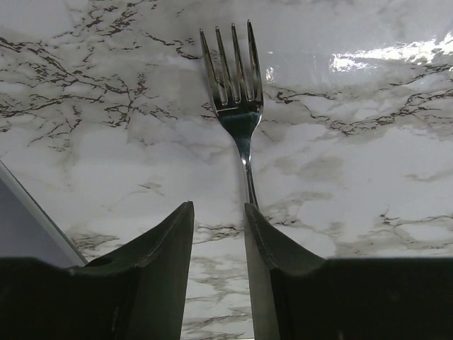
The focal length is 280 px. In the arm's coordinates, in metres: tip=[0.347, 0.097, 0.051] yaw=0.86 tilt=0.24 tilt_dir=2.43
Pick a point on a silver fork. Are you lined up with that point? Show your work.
Silver fork: at (238, 111)
Going straight down, the gripper lands at: (218, 169)
Error right in the image ≈ 0.012 m
Error up in the image ≈ 0.042 m
Image right, in the arm's axes = (cos(yaw), sin(yaw)) = (cos(0.86), sin(0.86)) = (0.652, 0.758)
Image up, in the arm's axes = (-sin(yaw), cos(yaw)) = (-0.758, 0.652)
Move = error right × image right + error up × image up = 0.012 × (0.652, 0.758) + 0.042 × (-0.758, 0.652) = (-0.024, 0.036) m
New position = tip + move = (0.347, 0.097) + (-0.024, 0.036) = (0.323, 0.133) m
Length of the move = √((-0.024)² + 0.036²) = 0.043 m
Lined up (within 0.02 m)? 0.043 ≥ 0.02, so no
